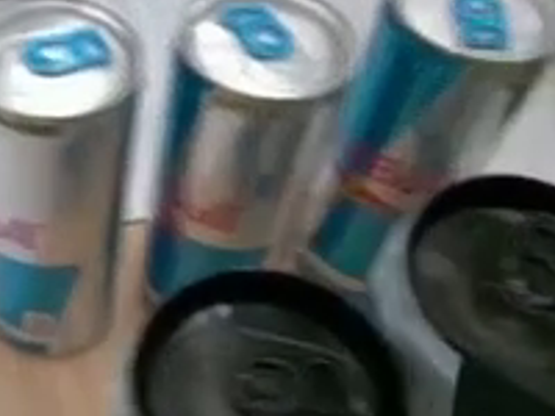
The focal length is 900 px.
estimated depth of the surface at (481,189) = 22.0 cm
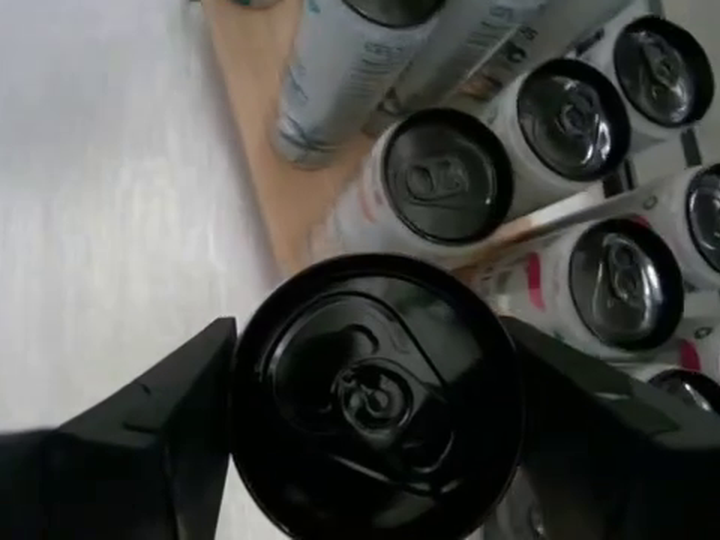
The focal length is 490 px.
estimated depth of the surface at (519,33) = 27.3 cm
